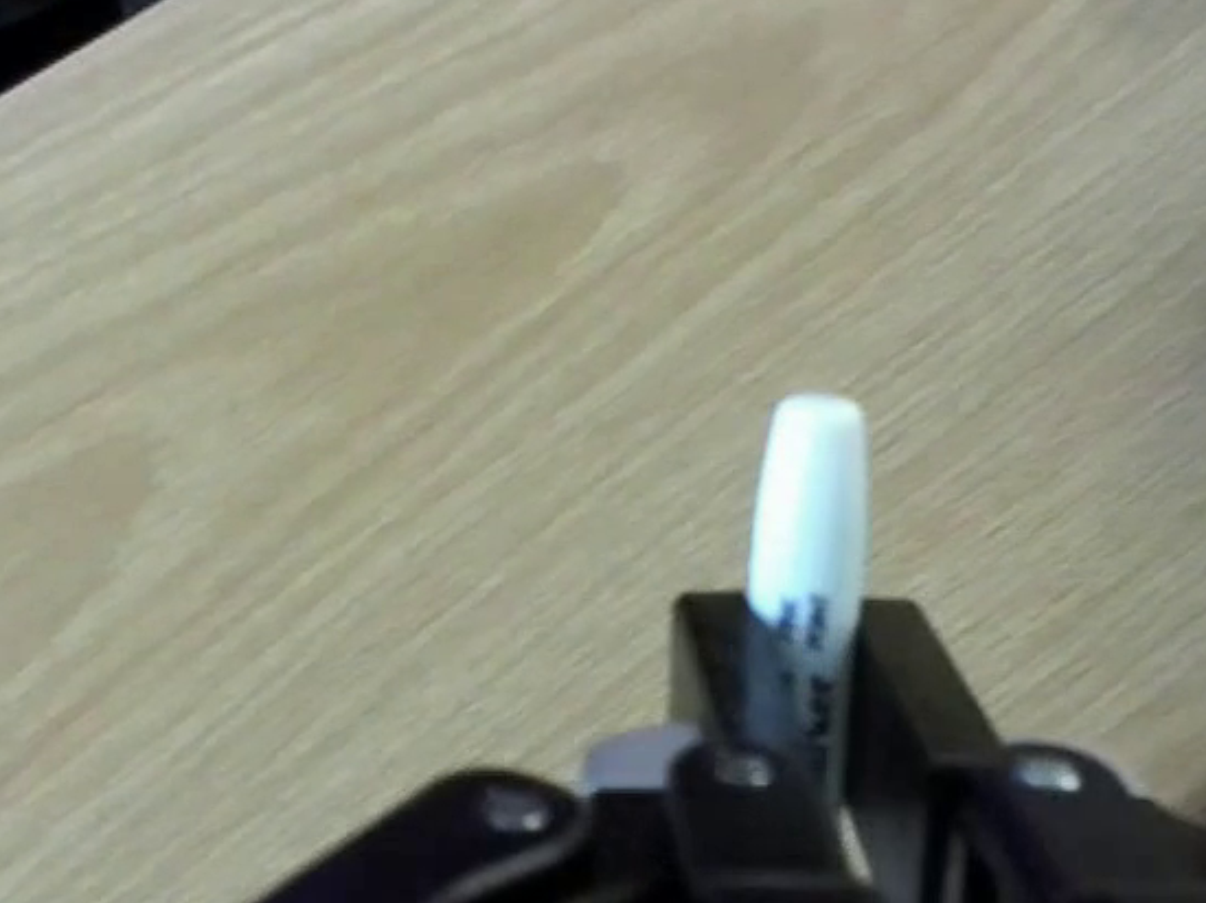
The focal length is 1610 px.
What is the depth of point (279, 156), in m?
0.372
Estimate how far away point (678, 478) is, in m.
0.377
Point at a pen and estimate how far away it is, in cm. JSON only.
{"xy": [810, 478], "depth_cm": 16.1}
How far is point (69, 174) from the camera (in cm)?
36.6
